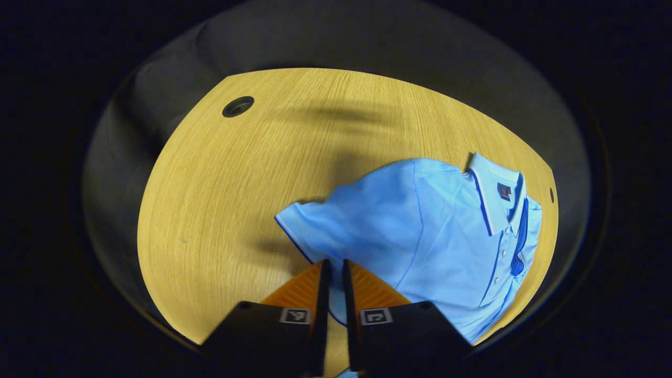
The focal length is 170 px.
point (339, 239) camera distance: 14.5 centimetres.
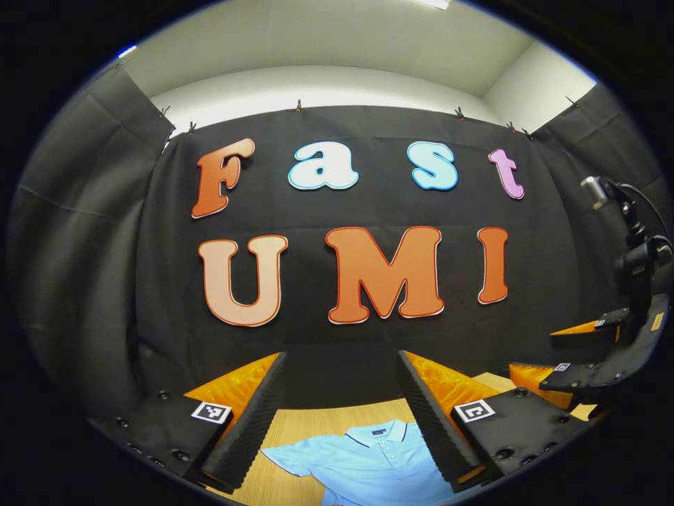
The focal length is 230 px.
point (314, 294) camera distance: 67.0 centimetres.
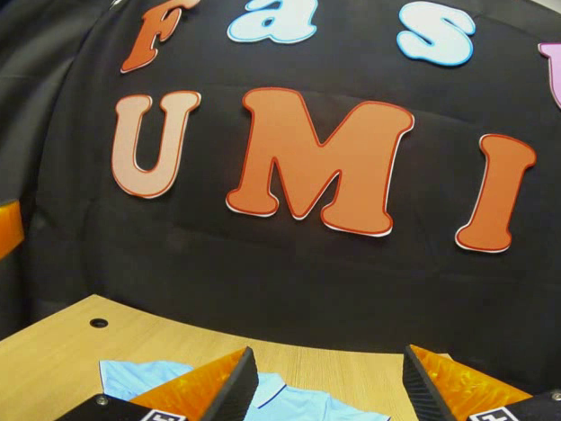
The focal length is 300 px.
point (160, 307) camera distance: 70.3 centimetres.
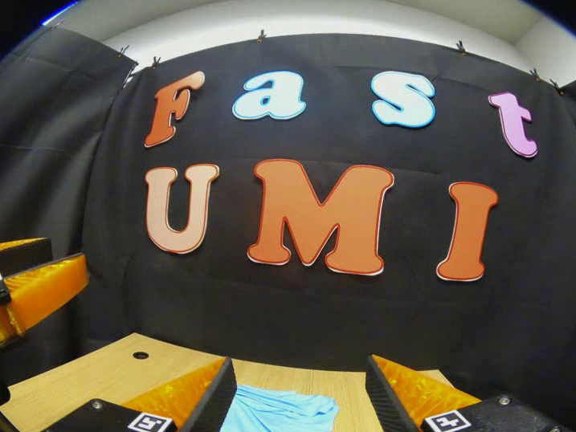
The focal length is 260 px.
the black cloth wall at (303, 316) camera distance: 63.9 centimetres.
